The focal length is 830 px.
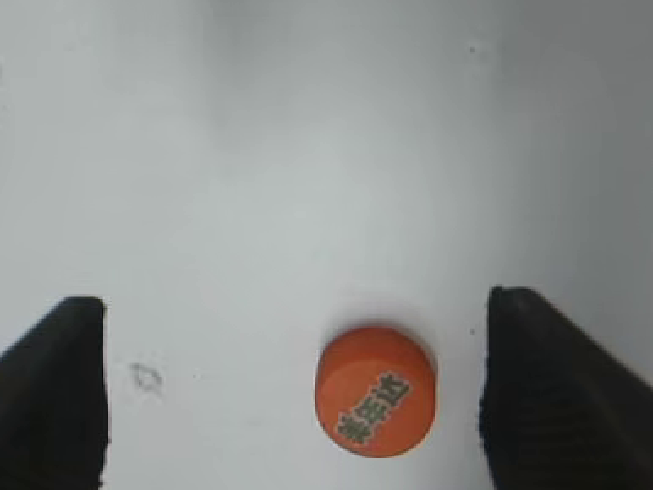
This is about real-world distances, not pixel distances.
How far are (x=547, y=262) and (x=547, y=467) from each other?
3.94 inches

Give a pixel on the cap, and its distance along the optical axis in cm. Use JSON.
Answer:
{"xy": [374, 392], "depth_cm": 20.1}

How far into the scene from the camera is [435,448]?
8.65 inches

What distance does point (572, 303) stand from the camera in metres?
0.197

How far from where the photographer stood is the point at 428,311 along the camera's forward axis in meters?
0.202

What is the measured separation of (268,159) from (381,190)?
0.027 m

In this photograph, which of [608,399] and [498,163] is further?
[498,163]

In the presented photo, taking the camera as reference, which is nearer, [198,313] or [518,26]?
[518,26]

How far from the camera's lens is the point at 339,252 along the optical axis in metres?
0.197

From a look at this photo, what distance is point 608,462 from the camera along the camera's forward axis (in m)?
0.082

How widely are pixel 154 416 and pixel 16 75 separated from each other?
0.096 m

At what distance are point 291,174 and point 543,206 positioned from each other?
0.188ft

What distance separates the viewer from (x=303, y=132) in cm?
18.5

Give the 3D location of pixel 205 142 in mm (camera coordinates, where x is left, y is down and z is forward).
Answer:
(28, -23, 188)

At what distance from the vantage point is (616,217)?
187mm

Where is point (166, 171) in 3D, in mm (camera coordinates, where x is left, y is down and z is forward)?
(37, -17, 192)

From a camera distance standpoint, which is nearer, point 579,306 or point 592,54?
point 592,54

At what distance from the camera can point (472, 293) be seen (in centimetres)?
19.9
